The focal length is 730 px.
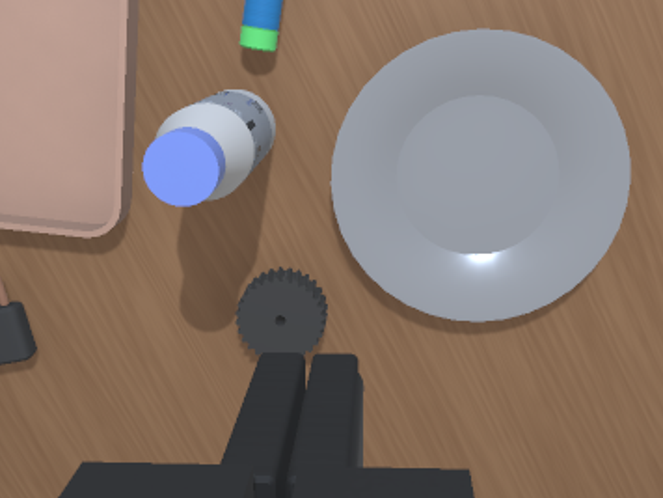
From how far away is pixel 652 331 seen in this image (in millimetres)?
413

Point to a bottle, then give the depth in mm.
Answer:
[209,148], 287 mm

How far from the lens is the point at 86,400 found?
45.2 cm

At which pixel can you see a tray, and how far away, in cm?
(27, 68), 39.1 cm

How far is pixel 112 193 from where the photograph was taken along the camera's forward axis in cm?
40.8

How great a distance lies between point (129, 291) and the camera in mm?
429

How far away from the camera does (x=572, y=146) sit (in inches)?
14.81

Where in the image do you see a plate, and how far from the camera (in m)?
(481, 176), 0.389 m

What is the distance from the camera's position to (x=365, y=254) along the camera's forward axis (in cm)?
39.6

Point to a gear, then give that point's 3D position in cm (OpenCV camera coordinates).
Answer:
(282, 312), at (-2.6, 3.4, 40.7)

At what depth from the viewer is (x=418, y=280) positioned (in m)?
0.401

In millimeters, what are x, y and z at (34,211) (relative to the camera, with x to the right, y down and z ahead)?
(-163, -22, 415)

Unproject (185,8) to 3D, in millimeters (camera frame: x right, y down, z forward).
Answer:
(-76, -126, 378)

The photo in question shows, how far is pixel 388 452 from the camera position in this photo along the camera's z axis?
449 mm
